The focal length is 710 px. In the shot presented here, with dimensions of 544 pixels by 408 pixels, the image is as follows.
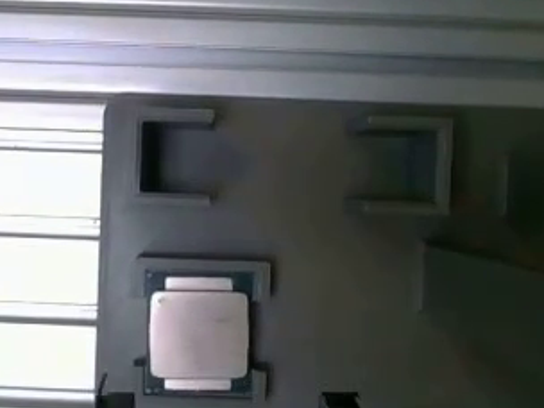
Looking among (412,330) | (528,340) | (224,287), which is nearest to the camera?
(528,340)

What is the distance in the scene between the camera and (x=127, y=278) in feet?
1.011

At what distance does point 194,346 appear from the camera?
29.9 cm

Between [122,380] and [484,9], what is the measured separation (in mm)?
231

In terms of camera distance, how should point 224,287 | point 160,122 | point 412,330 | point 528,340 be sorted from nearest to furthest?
point 528,340 < point 160,122 < point 224,287 < point 412,330

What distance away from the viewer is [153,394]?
1.009ft

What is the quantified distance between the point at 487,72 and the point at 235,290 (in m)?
0.150

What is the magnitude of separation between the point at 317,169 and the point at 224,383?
0.334 feet

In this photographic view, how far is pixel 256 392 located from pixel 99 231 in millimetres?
98

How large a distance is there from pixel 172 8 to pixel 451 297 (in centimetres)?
17.2

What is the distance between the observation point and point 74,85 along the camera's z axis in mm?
310

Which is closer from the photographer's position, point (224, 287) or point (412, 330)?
point (224, 287)

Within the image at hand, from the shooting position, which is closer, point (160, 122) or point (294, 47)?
point (160, 122)

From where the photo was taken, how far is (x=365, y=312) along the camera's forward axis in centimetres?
32.3

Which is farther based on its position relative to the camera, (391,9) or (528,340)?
(391,9)

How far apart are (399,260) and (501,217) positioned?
4.9cm

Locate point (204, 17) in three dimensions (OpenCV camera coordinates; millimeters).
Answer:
(-30, -84, 316)

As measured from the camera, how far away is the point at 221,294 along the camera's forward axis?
0.300 m

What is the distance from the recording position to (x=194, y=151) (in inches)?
12.25

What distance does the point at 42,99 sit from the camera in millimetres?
308

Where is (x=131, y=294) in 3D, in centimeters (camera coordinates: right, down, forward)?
(-6.2, 4.0, 30.6)

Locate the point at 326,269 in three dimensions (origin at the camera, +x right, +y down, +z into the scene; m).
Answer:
(0.023, 0.029, 0.320)

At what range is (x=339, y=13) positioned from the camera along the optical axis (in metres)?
0.323
